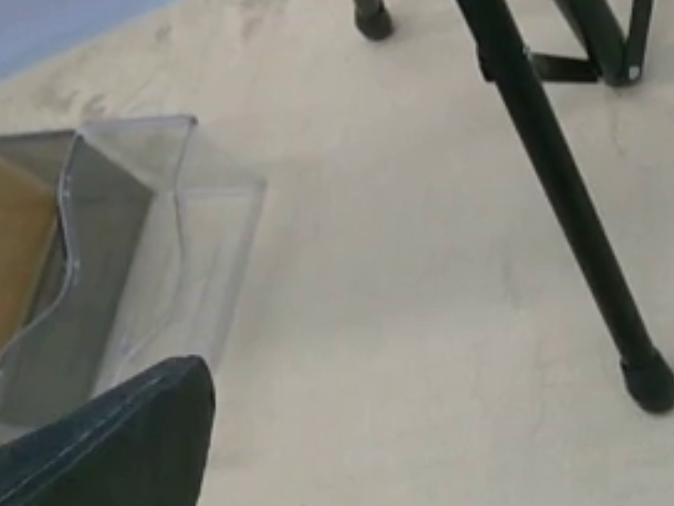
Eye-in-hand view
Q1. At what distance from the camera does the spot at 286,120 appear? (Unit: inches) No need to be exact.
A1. The z-distance from the camera to the spot at 286,120 is 21 inches.

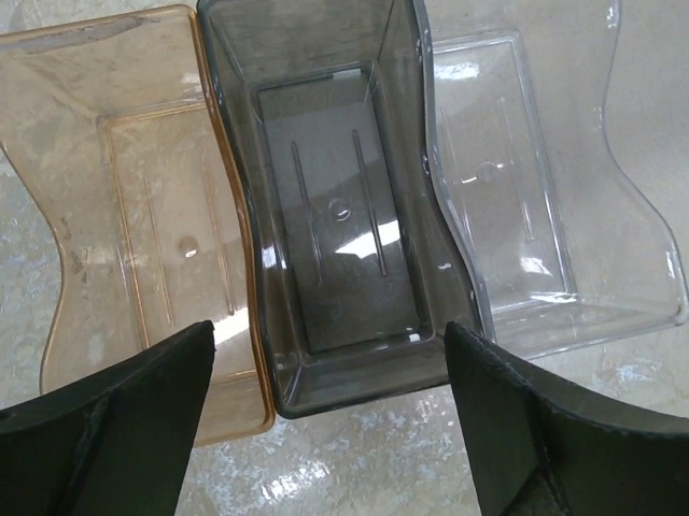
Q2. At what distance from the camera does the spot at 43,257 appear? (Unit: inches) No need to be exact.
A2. The z-distance from the camera to the spot at 43,257 is 8 inches.

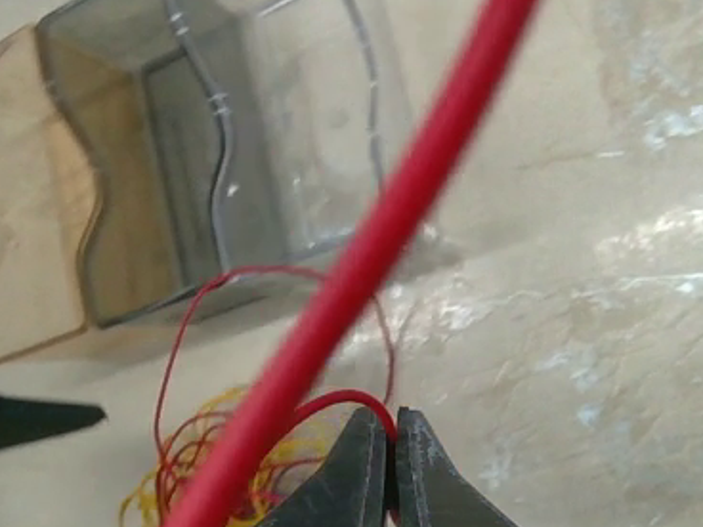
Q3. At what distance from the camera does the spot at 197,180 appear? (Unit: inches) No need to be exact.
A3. The z-distance from the camera to the spot at 197,180 is 17 inches.

